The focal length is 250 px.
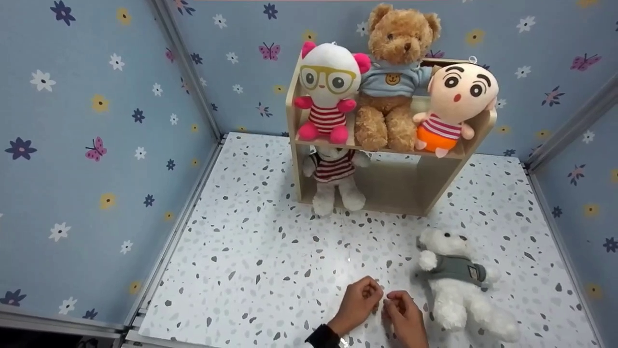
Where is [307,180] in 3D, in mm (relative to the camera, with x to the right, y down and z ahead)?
(-29, 12, 821)

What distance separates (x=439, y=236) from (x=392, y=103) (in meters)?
0.372

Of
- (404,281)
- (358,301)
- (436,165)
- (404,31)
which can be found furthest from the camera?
(436,165)

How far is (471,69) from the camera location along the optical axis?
0.459 m

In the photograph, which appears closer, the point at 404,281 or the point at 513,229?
the point at 404,281

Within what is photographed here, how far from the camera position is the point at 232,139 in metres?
1.004

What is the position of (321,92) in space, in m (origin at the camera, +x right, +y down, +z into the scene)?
(0.010, -0.166, 0.496)

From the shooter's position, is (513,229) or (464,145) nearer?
(464,145)

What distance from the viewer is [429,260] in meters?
0.613

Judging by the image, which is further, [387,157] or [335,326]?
[387,157]

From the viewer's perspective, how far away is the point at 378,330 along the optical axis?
62.1 centimetres

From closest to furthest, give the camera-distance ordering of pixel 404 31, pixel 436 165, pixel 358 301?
pixel 404 31, pixel 358 301, pixel 436 165

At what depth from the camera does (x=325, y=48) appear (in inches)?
18.69

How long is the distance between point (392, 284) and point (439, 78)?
51.3cm

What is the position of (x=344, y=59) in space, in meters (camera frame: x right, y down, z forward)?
(0.052, -0.218, 0.471)

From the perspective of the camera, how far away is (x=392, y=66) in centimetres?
51.8

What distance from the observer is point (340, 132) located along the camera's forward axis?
54.5 cm

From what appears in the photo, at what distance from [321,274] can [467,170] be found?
62.5 cm

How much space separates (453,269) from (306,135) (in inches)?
18.94

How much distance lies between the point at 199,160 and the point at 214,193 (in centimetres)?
17.5

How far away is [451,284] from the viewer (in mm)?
595

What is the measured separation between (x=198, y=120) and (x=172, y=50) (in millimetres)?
240

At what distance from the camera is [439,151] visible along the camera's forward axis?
53.9 centimetres
